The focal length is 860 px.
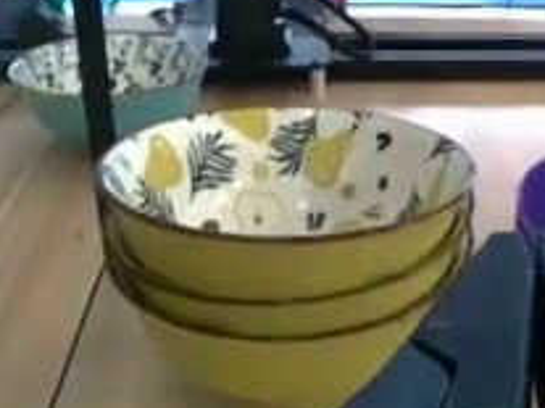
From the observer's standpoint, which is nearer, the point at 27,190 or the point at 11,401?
the point at 11,401

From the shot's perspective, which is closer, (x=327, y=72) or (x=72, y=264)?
(x=72, y=264)

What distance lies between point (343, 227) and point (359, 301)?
0.085 meters

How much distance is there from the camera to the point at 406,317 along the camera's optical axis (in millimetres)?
257

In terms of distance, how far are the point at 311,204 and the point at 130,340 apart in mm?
83

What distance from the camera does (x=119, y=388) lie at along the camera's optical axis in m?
0.318

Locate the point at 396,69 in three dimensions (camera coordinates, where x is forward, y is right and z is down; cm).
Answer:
(69.3, 10.2, -11.0)

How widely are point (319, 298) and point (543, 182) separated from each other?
4.90 inches

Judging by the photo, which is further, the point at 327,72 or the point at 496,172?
the point at 327,72

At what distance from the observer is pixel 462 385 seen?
6.5cm

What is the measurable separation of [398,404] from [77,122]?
51.9 centimetres

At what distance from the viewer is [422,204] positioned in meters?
0.307

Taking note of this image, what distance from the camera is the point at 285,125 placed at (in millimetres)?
337

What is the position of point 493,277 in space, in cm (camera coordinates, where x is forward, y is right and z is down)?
(8.6, 2.3, 0.8)

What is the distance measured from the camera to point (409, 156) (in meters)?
0.316

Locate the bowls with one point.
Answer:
(288, 238)

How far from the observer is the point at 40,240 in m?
0.490

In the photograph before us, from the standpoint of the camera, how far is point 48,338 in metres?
0.407
